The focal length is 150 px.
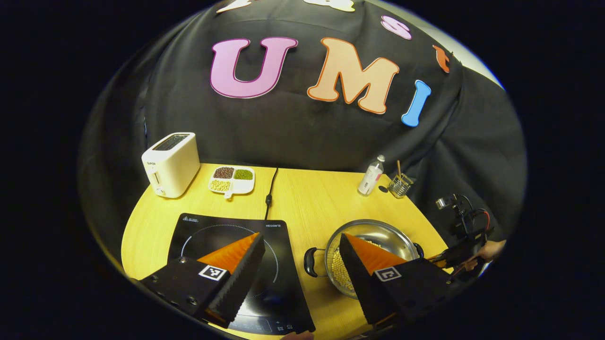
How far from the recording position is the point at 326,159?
0.637m

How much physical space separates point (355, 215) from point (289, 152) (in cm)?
35.5

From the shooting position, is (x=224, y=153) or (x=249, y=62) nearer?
(x=249, y=62)

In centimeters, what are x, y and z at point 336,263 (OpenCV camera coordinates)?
(7.5, 22.6, 27.0)

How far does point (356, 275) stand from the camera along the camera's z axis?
0.087 metres

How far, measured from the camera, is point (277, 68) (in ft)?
1.187

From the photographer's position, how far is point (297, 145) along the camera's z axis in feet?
1.853

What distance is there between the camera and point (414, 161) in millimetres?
749

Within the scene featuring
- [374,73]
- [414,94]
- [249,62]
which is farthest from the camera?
[414,94]

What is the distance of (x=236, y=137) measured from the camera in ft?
1.639

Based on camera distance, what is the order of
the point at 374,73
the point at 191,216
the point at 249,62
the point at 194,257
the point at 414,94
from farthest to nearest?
the point at 414,94, the point at 374,73, the point at 249,62, the point at 191,216, the point at 194,257

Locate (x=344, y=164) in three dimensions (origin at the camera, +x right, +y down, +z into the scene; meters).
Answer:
(0.190, -0.044, 0.670)

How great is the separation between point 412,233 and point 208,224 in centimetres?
61.8

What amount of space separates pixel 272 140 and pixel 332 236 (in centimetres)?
41.5

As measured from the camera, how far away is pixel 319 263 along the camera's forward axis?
28.3cm

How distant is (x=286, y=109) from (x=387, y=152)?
539mm

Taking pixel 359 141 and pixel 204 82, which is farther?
pixel 359 141

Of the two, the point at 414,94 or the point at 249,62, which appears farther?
the point at 414,94

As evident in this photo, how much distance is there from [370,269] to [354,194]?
0.488m

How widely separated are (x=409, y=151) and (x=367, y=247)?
81.3cm

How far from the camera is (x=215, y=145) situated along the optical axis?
0.498 metres

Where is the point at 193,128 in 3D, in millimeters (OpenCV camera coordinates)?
(-409, -188, 432)

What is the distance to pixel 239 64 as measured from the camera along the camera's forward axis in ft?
1.084
